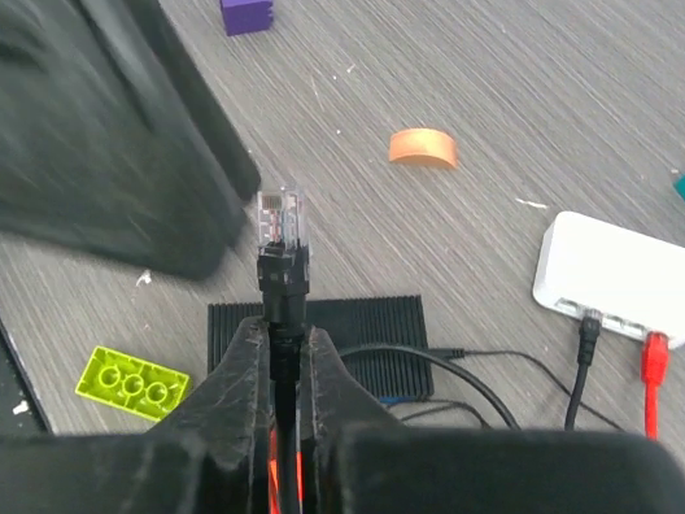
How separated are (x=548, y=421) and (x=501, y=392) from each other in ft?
0.111

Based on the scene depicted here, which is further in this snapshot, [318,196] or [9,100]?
[318,196]

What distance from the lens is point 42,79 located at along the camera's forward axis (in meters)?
0.063

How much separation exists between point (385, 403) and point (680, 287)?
0.215m

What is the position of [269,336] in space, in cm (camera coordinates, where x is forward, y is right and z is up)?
(12.9, -1.7, -1.8)

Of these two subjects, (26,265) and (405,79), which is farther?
(405,79)

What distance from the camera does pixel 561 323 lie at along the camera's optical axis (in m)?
0.400

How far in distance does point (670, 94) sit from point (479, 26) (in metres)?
0.170

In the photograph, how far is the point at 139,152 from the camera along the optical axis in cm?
6.7

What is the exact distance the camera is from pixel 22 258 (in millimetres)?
388

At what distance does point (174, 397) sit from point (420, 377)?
0.506 feet

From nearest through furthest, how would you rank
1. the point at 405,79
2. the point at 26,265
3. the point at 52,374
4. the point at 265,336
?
the point at 265,336 → the point at 52,374 → the point at 26,265 → the point at 405,79

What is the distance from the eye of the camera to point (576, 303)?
0.382 meters

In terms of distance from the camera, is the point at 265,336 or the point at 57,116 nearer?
the point at 57,116

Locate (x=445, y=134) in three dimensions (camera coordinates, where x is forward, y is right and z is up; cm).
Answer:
(44.7, 7.9, 9.5)

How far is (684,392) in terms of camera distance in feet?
1.270

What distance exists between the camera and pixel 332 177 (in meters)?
0.436

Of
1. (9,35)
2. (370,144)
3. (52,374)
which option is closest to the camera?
(9,35)

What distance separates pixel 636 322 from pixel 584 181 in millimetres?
126

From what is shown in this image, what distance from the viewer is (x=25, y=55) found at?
62 millimetres

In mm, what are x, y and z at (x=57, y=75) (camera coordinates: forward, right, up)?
(63, -33, 21)

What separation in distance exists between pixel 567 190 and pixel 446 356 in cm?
17.6

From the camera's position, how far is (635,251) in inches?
15.78
